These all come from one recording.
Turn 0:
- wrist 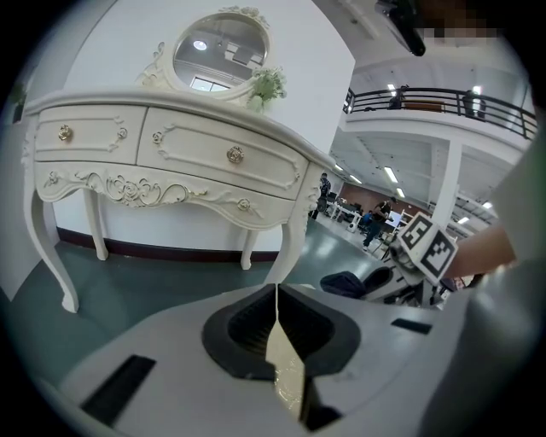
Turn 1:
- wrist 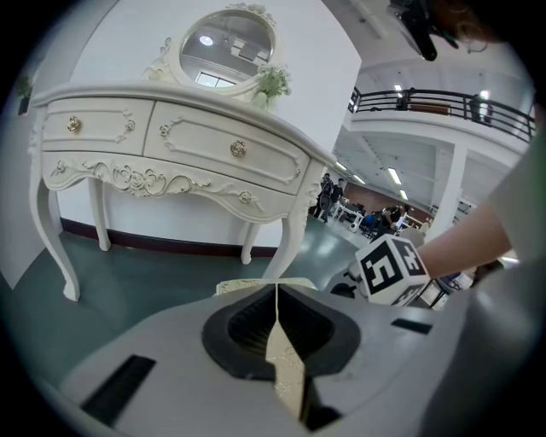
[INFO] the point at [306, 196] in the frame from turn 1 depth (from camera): 397 millimetres
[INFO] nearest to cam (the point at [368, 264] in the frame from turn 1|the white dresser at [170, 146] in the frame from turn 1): the point at [368, 264] in the frame from turn 1
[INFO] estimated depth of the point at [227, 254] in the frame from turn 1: 880 millimetres
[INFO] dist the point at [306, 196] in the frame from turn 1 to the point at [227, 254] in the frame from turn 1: 729 millimetres
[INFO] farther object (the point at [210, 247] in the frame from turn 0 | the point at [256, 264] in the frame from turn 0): the point at [256, 264] in the frame from turn 0
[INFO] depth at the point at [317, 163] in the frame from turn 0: 350 millimetres
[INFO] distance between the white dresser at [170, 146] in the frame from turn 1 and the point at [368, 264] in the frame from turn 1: 407 millimetres
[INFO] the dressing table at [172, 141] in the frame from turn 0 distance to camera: 190 millimetres
